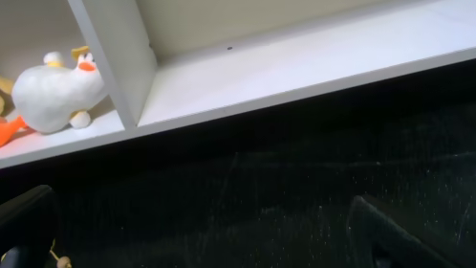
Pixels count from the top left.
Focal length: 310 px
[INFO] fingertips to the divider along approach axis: 21.8 cm
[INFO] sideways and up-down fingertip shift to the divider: left by 10.6 cm / up by 0.0 cm
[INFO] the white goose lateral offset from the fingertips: left by 16.5 cm
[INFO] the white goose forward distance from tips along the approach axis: 21.6 cm
